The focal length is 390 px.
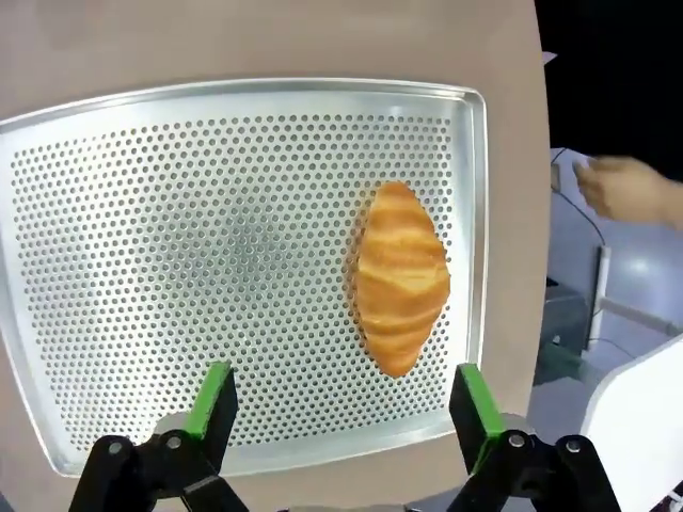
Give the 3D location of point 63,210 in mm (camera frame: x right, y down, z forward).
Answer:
(-203, -39, 228)

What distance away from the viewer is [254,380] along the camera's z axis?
287 mm

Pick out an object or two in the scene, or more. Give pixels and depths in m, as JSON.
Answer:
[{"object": "bread", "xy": [401, 276], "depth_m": 0.250}, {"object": "perforated metal tray", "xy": [161, 266], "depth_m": 0.254}]

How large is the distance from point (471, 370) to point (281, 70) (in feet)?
0.76

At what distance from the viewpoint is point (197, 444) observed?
0.303ft

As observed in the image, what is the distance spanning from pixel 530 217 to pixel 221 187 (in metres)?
0.27

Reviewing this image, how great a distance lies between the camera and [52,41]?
19.8 centimetres

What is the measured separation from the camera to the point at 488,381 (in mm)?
347

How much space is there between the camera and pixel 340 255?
0.29 meters

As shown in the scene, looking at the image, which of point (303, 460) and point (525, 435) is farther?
point (303, 460)

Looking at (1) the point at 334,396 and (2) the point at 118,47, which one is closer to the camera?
(2) the point at 118,47

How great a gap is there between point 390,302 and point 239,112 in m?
0.17

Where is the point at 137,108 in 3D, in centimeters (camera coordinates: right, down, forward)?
(-14.3, -10.8, 22.8)

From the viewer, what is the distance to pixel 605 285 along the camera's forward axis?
4.948ft

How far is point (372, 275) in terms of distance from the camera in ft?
0.85

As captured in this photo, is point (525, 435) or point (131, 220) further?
point (131, 220)

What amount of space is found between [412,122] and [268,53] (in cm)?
11.9

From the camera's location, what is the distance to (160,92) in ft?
0.73
